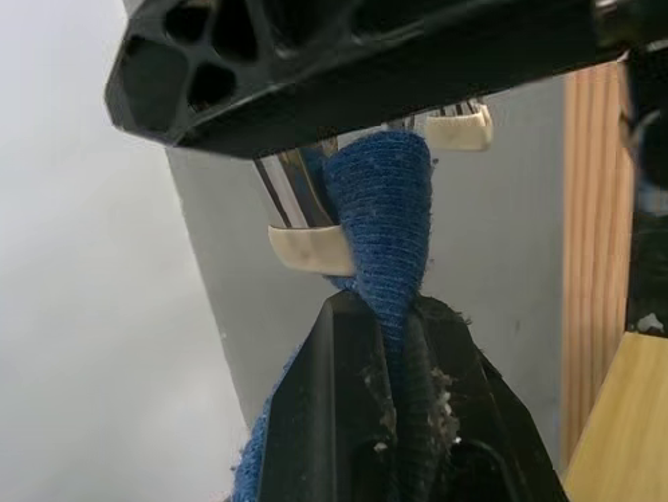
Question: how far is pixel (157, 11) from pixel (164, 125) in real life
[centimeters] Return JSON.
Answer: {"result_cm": 1.4}

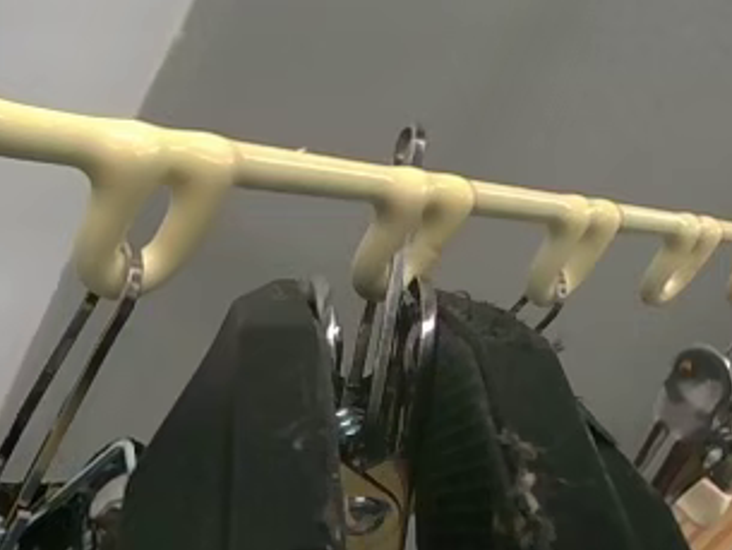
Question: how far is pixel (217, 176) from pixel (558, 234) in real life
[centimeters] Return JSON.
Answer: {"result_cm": 6.7}

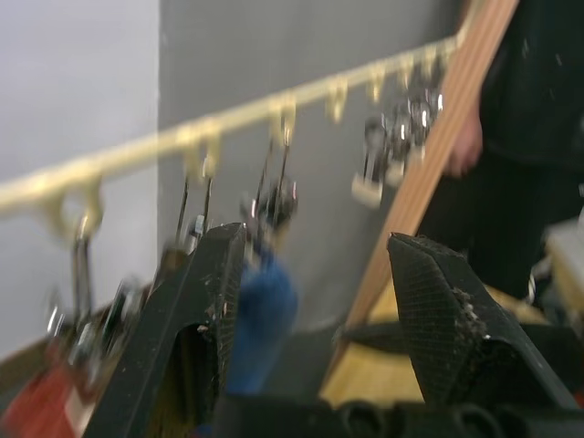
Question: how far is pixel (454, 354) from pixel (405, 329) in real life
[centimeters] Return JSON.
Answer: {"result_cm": 2.2}

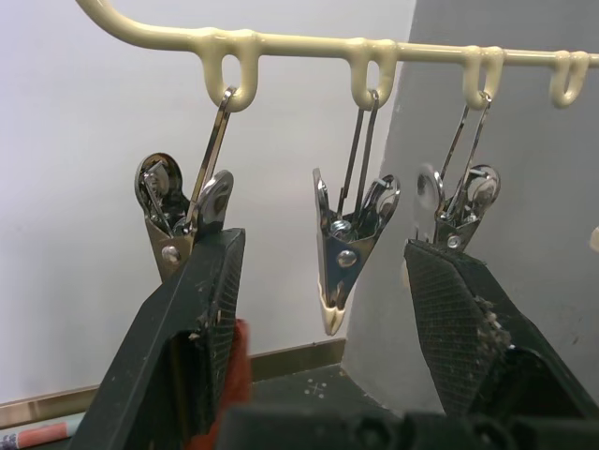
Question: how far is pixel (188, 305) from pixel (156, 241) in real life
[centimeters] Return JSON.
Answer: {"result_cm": 3.6}

